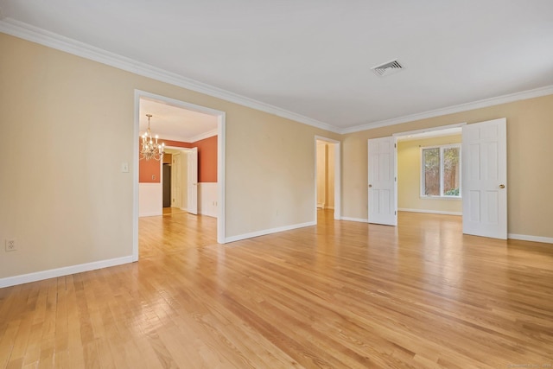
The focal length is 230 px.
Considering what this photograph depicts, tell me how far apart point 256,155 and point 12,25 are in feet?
10.9

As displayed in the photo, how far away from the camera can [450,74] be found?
336cm

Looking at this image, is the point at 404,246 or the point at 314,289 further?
the point at 404,246

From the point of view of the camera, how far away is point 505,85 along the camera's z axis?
3.76 meters

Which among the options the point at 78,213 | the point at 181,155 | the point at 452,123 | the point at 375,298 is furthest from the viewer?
the point at 181,155

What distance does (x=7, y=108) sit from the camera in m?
2.28

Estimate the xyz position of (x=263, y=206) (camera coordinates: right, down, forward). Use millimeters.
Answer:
(-271, 455, 4641)

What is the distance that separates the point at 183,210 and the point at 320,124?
604 cm

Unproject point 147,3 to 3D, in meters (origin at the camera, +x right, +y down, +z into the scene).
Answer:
(-1.15, -1.61, 2.04)

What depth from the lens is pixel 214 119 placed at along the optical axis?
5699 millimetres

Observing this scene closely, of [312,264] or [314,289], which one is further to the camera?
[312,264]

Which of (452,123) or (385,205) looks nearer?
(452,123)

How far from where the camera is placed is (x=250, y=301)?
6.57ft

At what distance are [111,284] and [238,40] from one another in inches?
115

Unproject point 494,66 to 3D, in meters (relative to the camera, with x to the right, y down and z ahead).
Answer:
(2.98, -1.62, 3.13)

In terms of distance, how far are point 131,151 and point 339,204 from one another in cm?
531

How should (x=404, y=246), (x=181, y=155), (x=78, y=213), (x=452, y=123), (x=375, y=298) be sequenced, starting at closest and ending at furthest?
(x=375, y=298) < (x=78, y=213) < (x=404, y=246) < (x=452, y=123) < (x=181, y=155)

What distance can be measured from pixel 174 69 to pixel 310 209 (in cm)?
405

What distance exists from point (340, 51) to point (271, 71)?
0.97m

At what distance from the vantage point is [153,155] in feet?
22.4

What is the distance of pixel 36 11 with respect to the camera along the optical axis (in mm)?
2139

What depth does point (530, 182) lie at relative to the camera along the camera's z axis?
160 inches

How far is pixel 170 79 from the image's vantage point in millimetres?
3342
